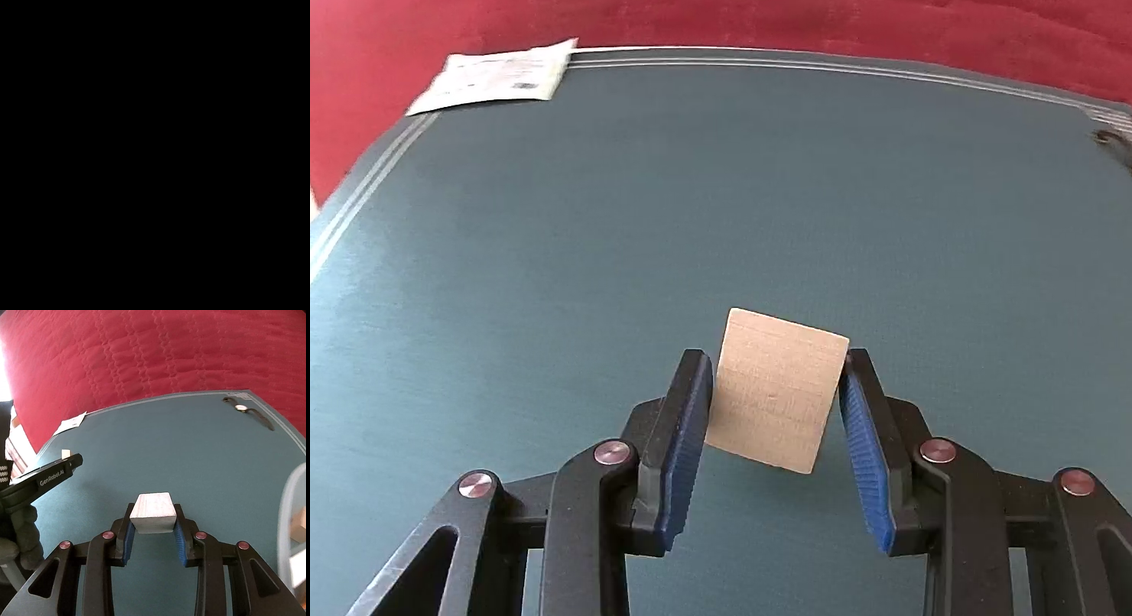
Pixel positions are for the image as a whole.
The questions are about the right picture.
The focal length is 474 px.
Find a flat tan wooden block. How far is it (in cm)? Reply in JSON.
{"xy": [774, 409], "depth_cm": 10.9}
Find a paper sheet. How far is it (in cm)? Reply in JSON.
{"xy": [493, 77], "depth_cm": 34.4}
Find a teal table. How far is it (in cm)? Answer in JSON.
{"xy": [701, 199], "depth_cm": 25.2}
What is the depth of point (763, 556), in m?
0.12
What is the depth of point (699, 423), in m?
0.10
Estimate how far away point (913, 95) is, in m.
0.37
